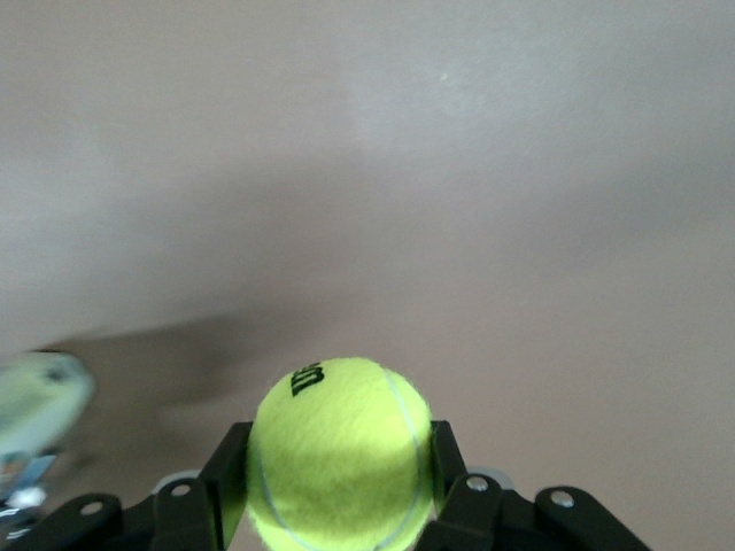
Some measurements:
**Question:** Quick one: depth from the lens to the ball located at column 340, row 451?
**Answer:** 5.0 inches

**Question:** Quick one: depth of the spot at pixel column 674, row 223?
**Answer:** 15.6 inches

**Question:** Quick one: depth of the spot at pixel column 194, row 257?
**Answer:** 15.3 inches

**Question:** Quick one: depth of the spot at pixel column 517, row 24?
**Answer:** 13.6 inches

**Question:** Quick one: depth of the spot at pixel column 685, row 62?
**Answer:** 14.1 inches

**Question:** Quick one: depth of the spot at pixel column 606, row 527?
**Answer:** 3.7 inches

